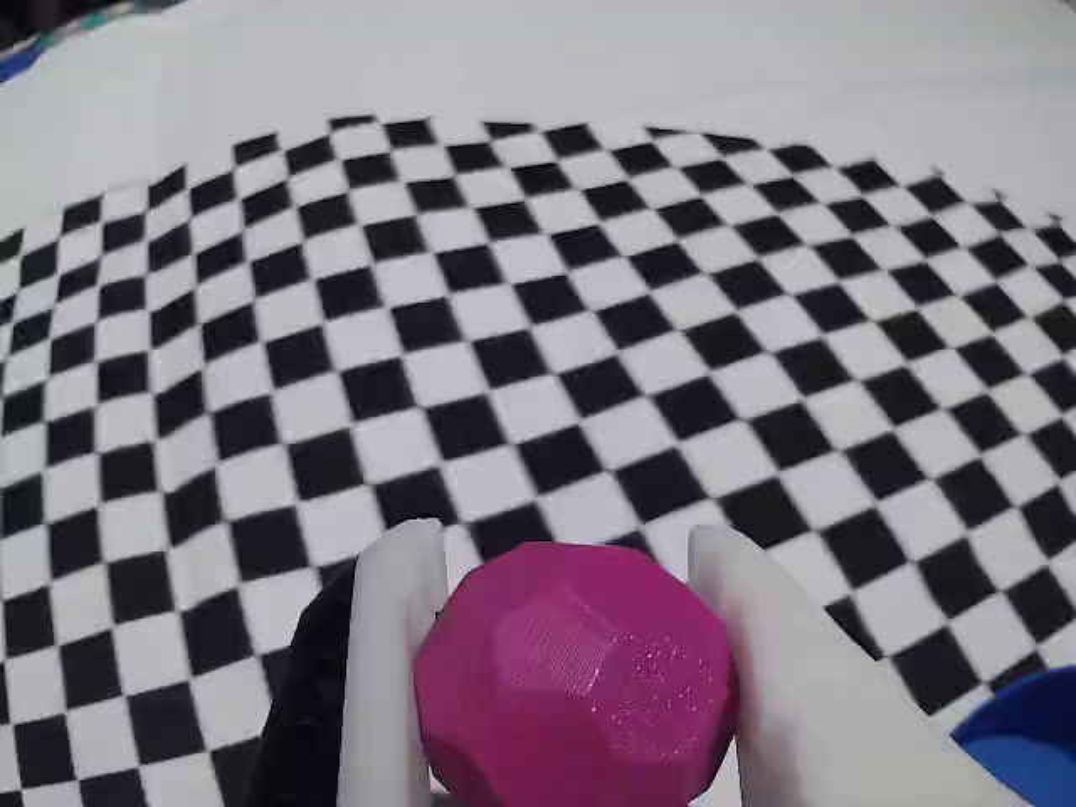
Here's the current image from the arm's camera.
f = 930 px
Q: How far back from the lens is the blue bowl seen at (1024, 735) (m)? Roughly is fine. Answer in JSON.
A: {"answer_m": 0.19}
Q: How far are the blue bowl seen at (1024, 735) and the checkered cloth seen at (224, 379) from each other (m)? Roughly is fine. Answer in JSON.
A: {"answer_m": 0.24}
